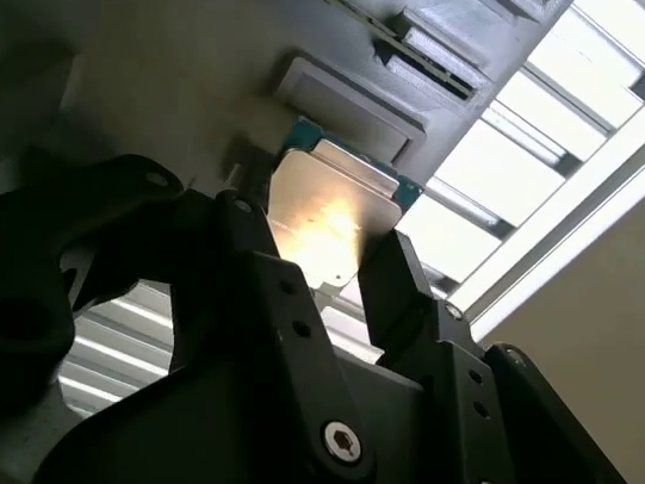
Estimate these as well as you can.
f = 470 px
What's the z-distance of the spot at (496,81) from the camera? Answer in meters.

Approx. 0.177 m

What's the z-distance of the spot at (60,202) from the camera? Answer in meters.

Approx. 0.083 m

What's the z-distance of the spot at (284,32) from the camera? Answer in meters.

Approx. 0.167 m

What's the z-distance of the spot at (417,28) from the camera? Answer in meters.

Approx. 0.148 m

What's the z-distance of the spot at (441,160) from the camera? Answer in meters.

Approx. 0.195 m

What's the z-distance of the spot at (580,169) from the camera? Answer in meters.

Approx. 0.207 m

